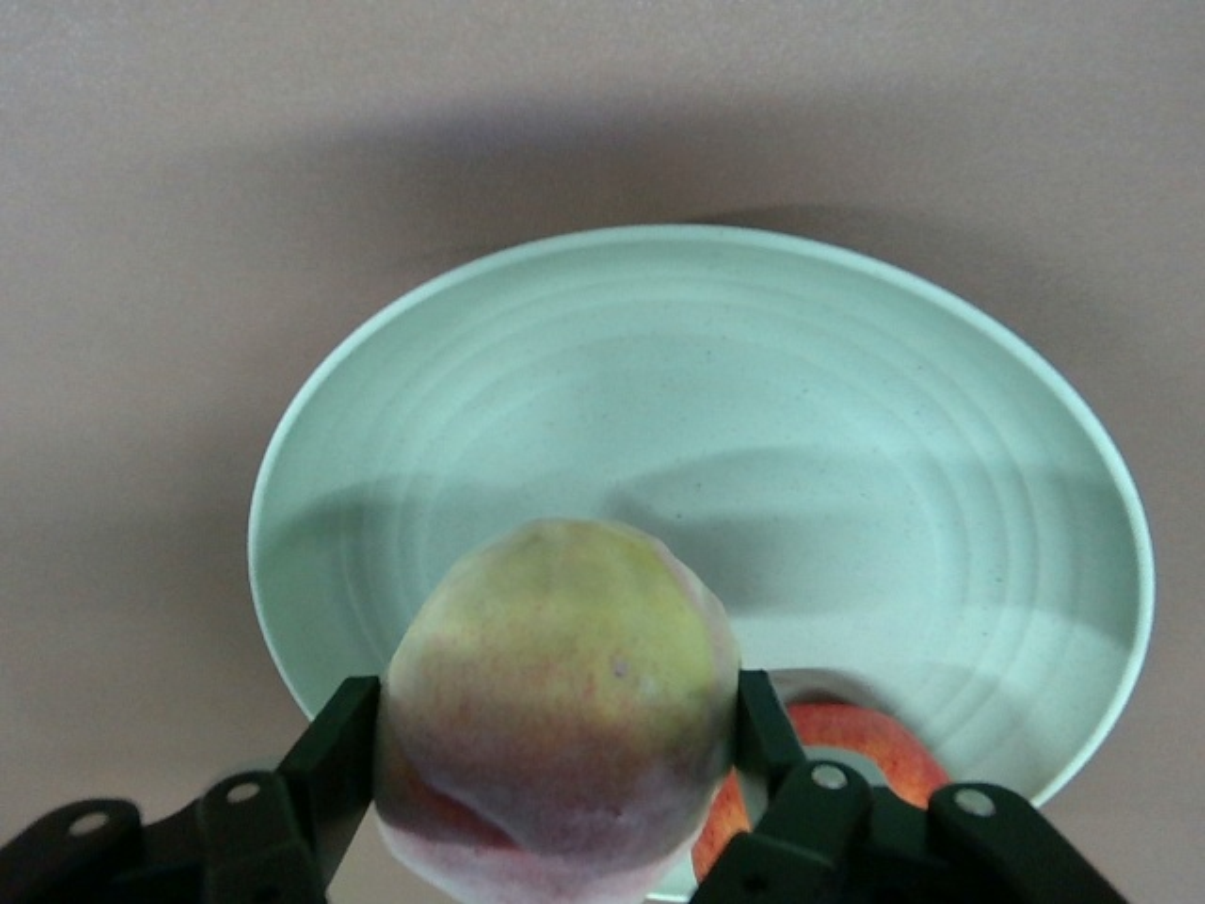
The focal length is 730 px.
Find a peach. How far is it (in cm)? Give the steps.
Location: (558, 707)
Endpoints: (379, 711), (733, 711)
Size in the image = 733 − 379 = 354 px
Actual size ≈ 6.8 cm
Distance from the camera = focal length × actual size / size in the image = 730 × 6.8 / 354 = 14.0 cm
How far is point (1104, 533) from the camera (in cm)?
16.3
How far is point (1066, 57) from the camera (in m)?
0.136
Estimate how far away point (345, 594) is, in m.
0.208
